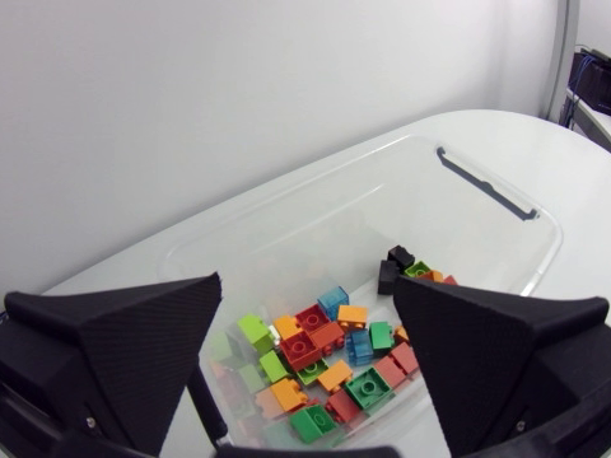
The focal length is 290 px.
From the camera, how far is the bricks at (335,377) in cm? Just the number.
25.7
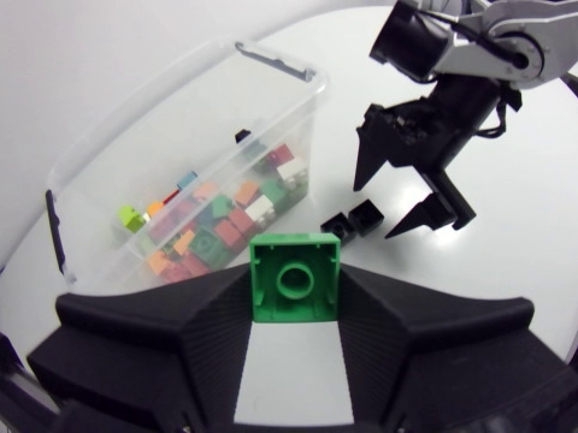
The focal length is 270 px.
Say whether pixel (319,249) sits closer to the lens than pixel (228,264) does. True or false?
True.
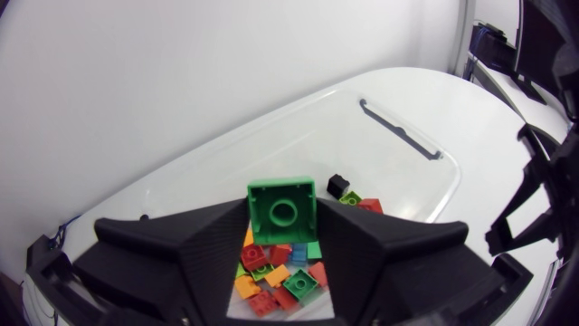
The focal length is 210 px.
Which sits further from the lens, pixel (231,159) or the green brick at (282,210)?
pixel (231,159)
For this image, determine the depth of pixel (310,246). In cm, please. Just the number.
25.4
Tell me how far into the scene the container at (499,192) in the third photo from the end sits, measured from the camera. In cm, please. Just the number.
21.8
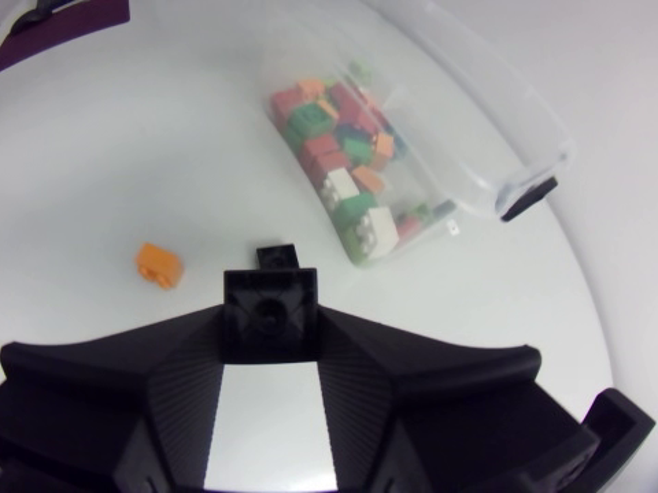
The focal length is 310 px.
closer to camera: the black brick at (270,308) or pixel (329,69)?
black brick at (270,308)
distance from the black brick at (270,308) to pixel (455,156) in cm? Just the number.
9.9
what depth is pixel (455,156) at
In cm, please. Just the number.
12.5
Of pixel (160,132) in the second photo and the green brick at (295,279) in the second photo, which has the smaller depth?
green brick at (295,279) in the second photo
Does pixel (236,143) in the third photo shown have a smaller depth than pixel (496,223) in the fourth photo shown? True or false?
True.
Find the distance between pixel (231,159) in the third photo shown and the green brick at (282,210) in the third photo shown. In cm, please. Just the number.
12.7
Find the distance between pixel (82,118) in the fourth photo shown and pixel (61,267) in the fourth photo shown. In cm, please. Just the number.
20.4
